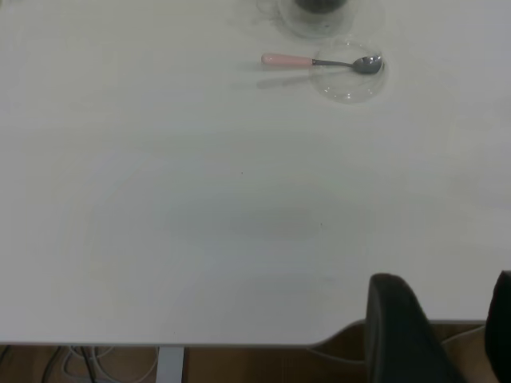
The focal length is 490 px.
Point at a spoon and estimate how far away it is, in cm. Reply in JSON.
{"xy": [370, 64], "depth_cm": 57.4}
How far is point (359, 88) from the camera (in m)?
0.562
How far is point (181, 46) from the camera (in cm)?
59.5
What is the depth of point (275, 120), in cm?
54.9
